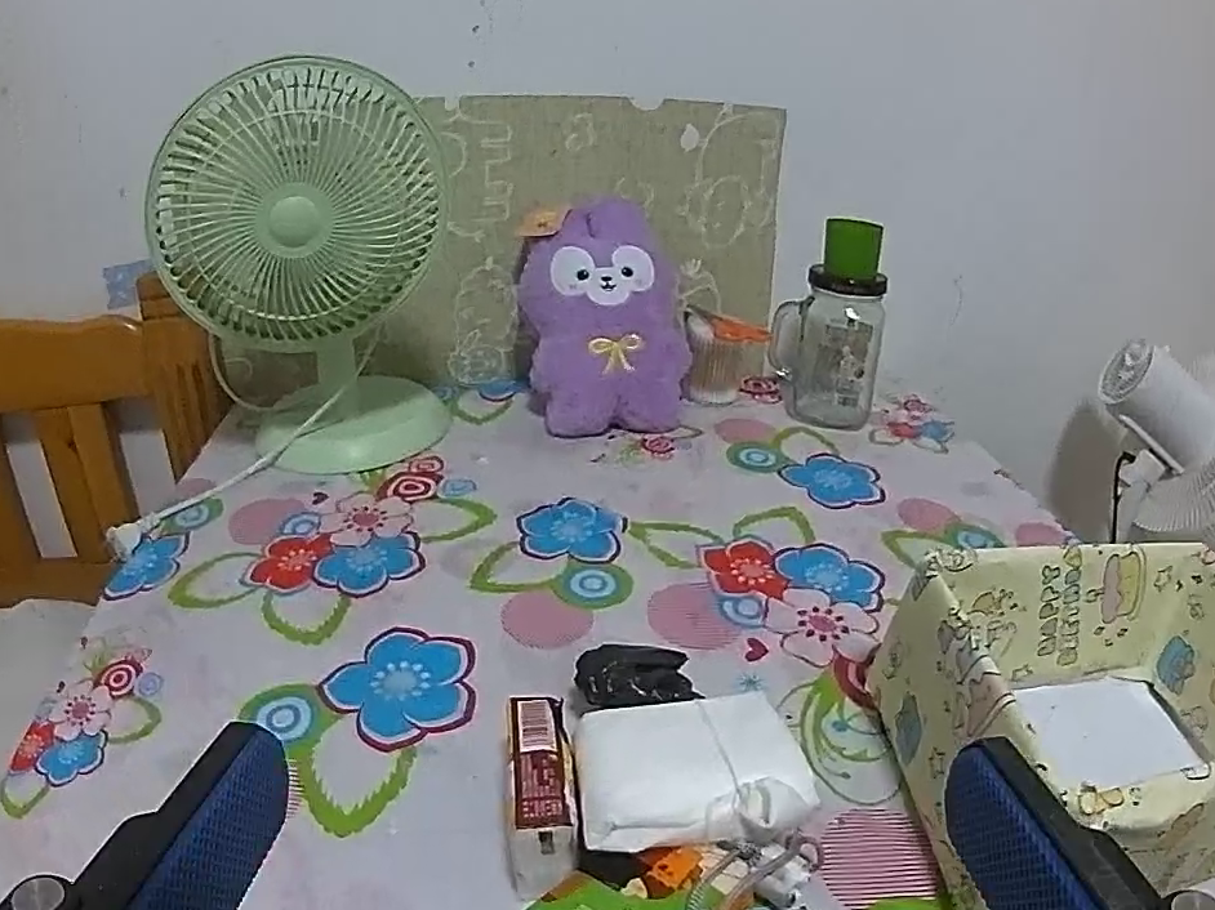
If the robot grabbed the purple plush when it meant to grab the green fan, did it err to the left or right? right
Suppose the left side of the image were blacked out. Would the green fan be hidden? yes
